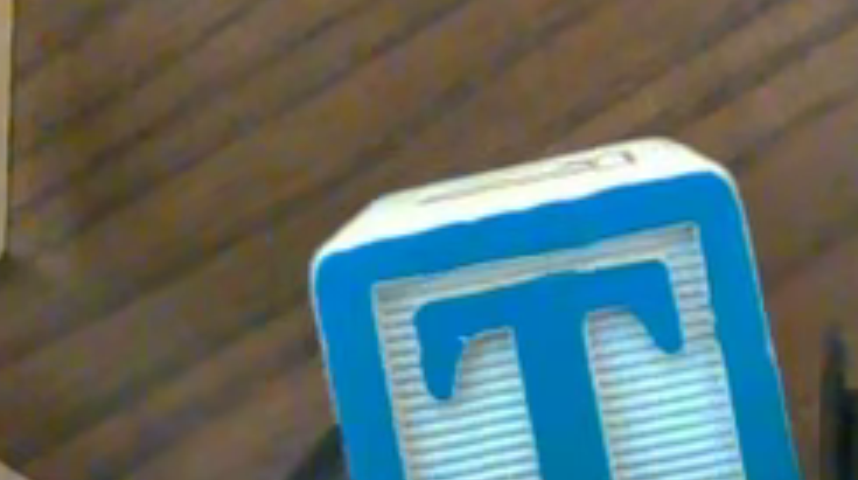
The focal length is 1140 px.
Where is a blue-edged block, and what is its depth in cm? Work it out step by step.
Location: (537, 292)
Edges: (349, 440), (771, 352)
Apparent span = √((771 − 349)² + (440 − 352)²) = 431 px
True span ≈ 2.9 cm
Distance = focal length × true span / apparent span = 1140 × 2.9 / 431 = 7.7 cm
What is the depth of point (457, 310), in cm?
7.6
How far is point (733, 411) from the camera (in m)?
0.077
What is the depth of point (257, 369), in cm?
10.6
